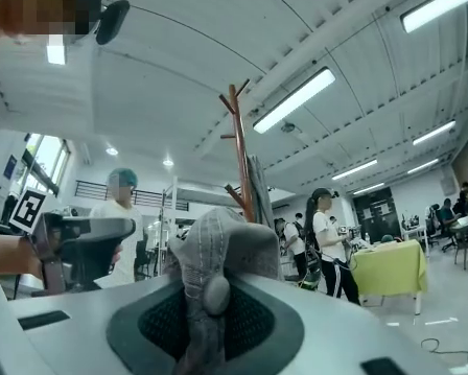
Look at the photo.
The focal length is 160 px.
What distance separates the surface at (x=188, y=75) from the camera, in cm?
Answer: 156.6 cm.
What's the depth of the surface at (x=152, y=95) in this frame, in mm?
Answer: 1707 mm.
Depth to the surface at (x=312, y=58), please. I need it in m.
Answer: 1.341 m.
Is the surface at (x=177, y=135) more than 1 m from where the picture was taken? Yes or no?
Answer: Yes.
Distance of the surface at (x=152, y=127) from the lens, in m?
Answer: 2.248 m.
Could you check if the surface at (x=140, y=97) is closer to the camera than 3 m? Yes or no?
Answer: Yes.
